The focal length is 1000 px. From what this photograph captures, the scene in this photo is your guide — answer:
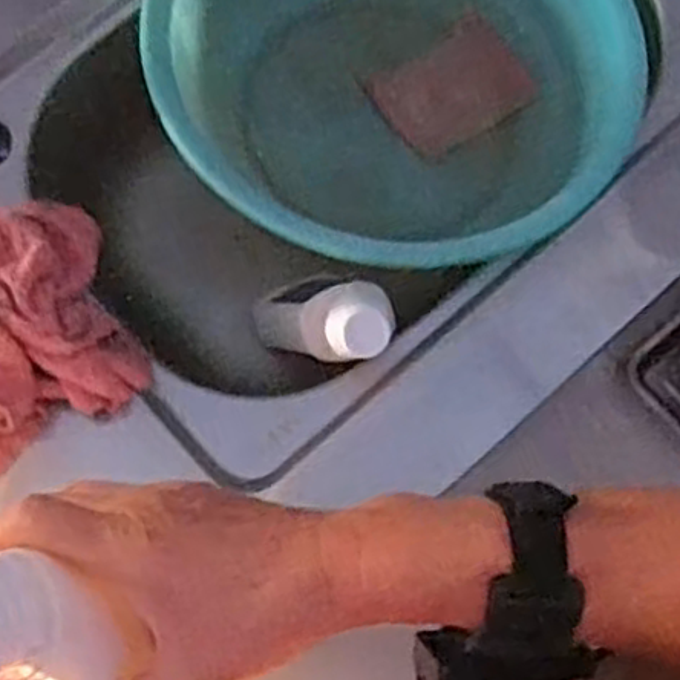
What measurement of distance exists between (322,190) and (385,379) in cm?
19.4

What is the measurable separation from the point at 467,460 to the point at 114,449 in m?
0.226

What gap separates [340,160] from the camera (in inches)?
31.41

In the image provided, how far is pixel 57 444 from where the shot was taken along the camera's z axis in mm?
637

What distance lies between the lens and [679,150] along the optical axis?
0.702 meters

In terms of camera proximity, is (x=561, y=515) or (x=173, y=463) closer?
(x=561, y=515)

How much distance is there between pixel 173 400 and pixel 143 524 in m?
0.302

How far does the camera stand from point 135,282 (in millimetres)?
830

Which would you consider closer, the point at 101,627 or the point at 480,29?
the point at 101,627

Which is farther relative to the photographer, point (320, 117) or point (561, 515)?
point (320, 117)

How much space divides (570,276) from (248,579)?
393 millimetres

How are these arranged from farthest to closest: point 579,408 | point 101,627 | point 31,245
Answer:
point 579,408 > point 31,245 > point 101,627

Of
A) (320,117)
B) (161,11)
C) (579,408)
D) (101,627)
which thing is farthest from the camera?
(579,408)

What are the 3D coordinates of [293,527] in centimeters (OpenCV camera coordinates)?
(-1.7, 6.9, 36.7)

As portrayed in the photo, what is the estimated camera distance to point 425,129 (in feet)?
2.642

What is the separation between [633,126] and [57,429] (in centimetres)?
44.2

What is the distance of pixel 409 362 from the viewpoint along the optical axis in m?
0.669

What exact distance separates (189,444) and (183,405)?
28 mm

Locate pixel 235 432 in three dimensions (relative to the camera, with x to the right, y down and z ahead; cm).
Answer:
(-6.8, 6.1, 65.2)

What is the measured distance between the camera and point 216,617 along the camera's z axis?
35.2cm

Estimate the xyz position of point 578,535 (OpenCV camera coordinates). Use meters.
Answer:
(0.088, 0.072, 0.364)

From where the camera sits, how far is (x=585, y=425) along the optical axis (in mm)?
1386

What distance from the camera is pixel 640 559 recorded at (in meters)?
0.362
